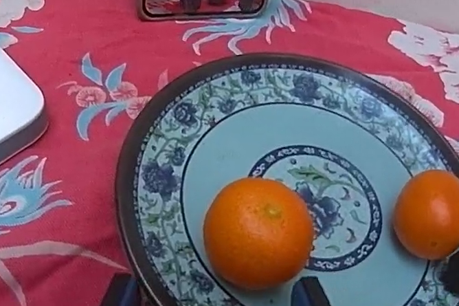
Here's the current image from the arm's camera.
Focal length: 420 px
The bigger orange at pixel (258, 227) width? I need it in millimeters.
32 millimeters
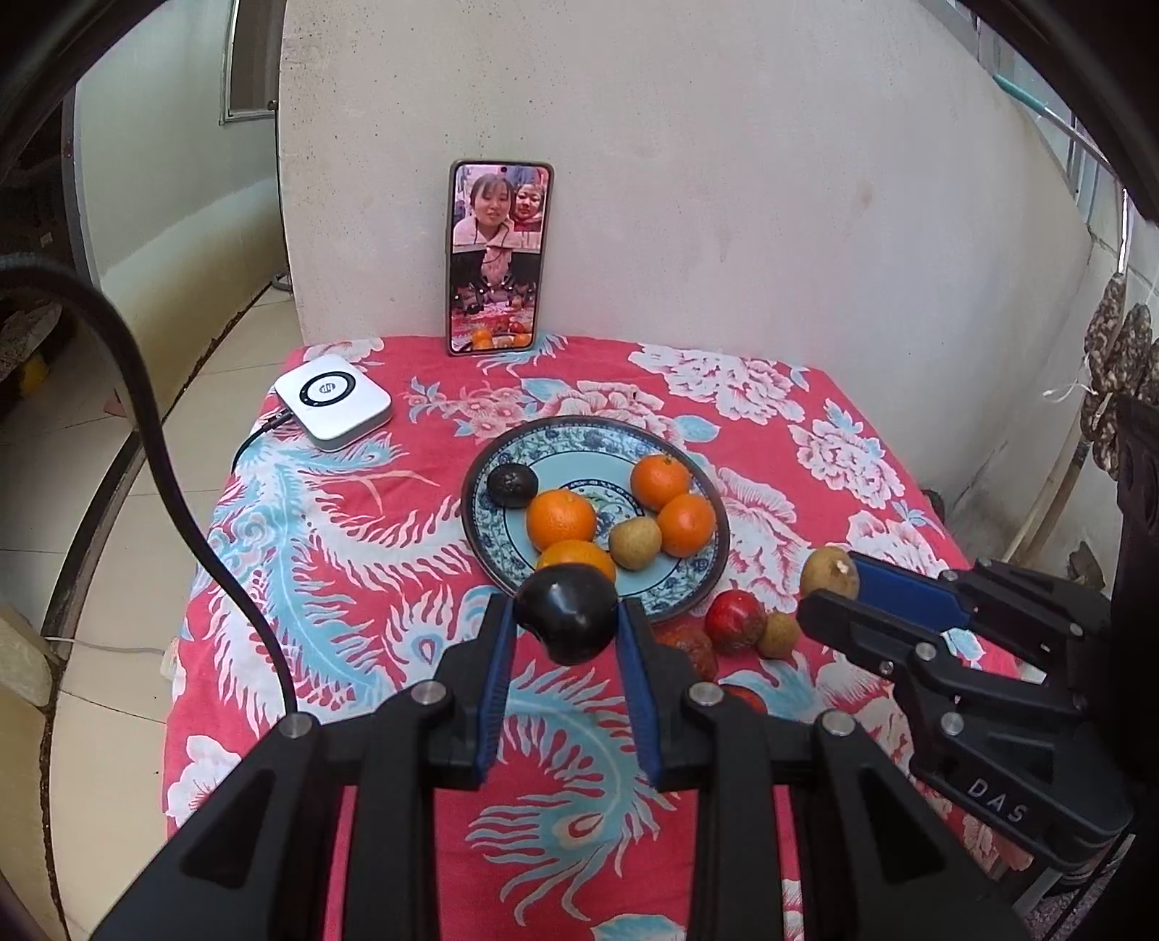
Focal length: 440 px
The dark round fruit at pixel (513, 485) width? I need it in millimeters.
28 millimeters
